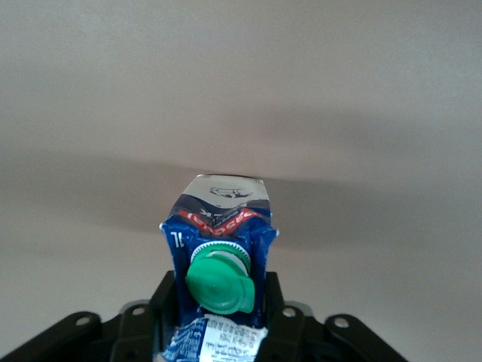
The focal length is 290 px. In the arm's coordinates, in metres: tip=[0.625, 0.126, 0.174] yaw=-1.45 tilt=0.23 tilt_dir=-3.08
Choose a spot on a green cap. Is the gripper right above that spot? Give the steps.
Green cap: pixel (218, 282)
Spot straight below the gripper: (223, 288)
Offset right in the image ≈ -0.001 m
Offset up in the image ≈ 0.018 m
Image right, in the arm's axes = (cos(yaw), sin(yaw)) = (cos(-1.45), sin(-1.45)) = (0.121, -0.993)
Image up, in the arm's axes = (-sin(yaw), cos(yaw)) = (0.993, 0.121)
Move = offset right × image right + offset up × image up = -0.001 × (0.121, -0.993) + 0.018 × (0.993, 0.121) = (0.018, 0.003) m
New position = tip + move = (0.625, 0.126) + (0.018, 0.003) = (0.643, 0.129) m
Distance to move = √(0.018² + 0.003²) = 0.018 m
Lined up (within 0.02 m)? 0.018 < 0.02, so yes
